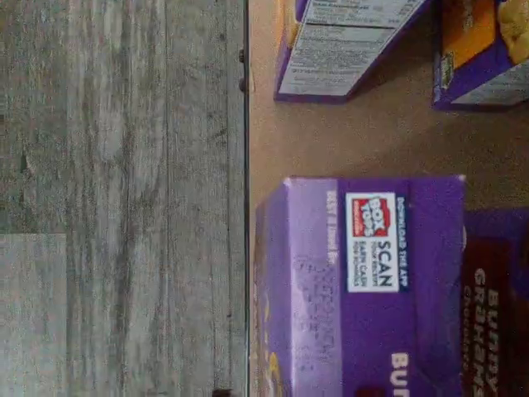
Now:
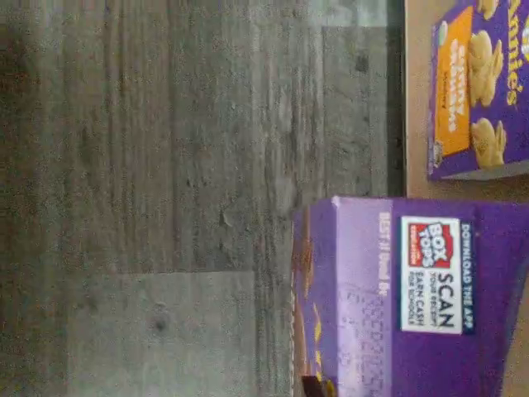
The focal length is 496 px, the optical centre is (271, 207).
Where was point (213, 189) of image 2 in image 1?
[13, 124]
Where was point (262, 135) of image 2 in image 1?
[81, 55]
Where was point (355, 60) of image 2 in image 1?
out of view
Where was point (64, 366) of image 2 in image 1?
out of view
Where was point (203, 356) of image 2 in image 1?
out of view
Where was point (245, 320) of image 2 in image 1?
[52, 297]
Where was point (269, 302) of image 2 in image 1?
[86, 274]
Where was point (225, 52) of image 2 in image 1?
out of view
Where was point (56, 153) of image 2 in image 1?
out of view
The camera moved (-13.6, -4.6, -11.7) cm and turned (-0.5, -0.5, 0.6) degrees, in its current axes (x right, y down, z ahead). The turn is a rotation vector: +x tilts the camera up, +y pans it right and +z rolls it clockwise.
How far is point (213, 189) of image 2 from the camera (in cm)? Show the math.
Match in image 1: (13, 124)
Lens distortion: small
Corrected for the turn = (13, 124) rotated by (0.5, 0.5, -0.6) degrees = (17, 123)
Parallax in x = 17 - 213 = -196 px
Pixels from centre = 17 - 271 = -254 px
Depth = (focal length * move right - pixels from centre * move ahead) / parallax = (496 * (-13.6) - (-254) * (-11.7)) / (-196) = (-6745.6 - 2971.8) / (-196) = -9717.4 / (-196) = 49.6 cm
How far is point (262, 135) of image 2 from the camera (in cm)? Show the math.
Match in image 1: (81, 55)
Lens distortion: small
Corrected for the turn = (81, 55) rotated by (0.5, 0.5, -0.6) degrees = (84, 53)
Parallax in x = 84 - 262 = -178 px
Pixels from centre = 84 - 271 = -187 px
Depth = (focal length * move right - pixels from centre * move ahead) / parallax = (496 * (-13.6) - (-187) * (-11.7)) / (-178) = (-6745.6 - 2187.9) / (-178) = -8933.5 / (-178) = 50.2 cm
